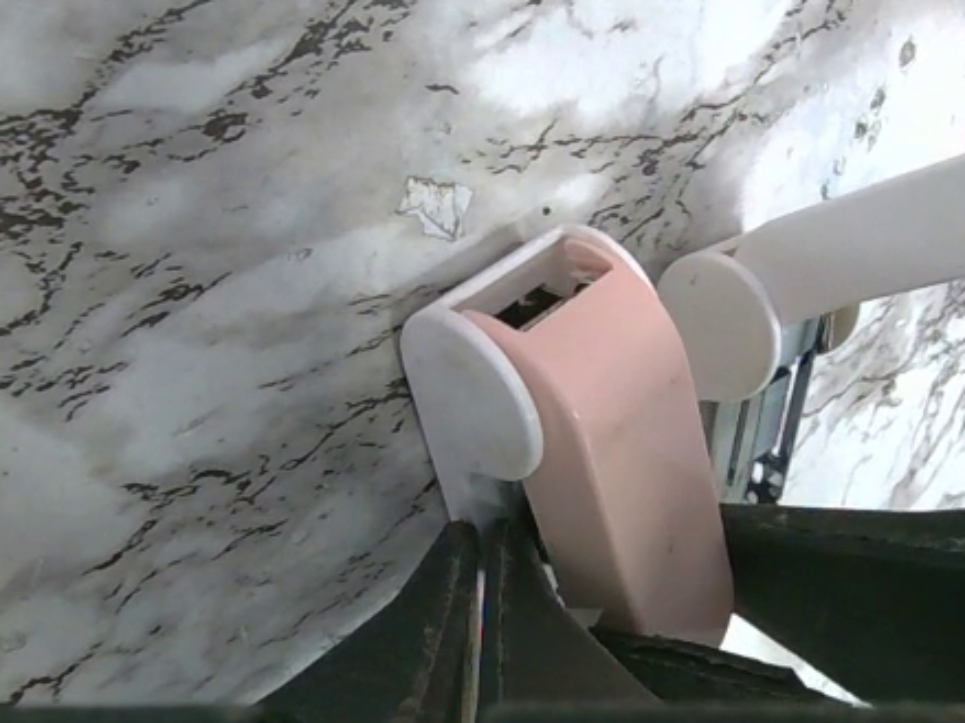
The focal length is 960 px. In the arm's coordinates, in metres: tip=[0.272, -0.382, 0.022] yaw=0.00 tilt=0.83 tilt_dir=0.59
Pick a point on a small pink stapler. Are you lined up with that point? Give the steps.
Small pink stapler: pixel (546, 352)
Spot straight below the gripper: (485, 540)
Error right in the picture ≈ -0.007 m (as if seen from straight overhead; perspective puts the point's pixel right of the landing spot)
Error up in the picture ≈ 0.039 m
Picture right, in the arm's axes = (cos(yaw), sin(yaw)) = (cos(0.00), sin(0.00)) = (1.000, 0.000)
Picture up, in the arm's axes = (-sin(yaw), cos(yaw)) = (0.000, 1.000)
Move = error right × picture right + error up × picture up = -0.007 × (1.000, 0.000) + 0.039 × (0.000, 1.000) = (-0.007, 0.039) m
New position = tip + move = (0.272, -0.382) + (-0.007, 0.039) = (0.265, -0.343) m
Distance to move = √((-0.007)² + 0.039²) = 0.040 m
Lined up (within 0.02 m)? 0.040 ≥ 0.02, so no
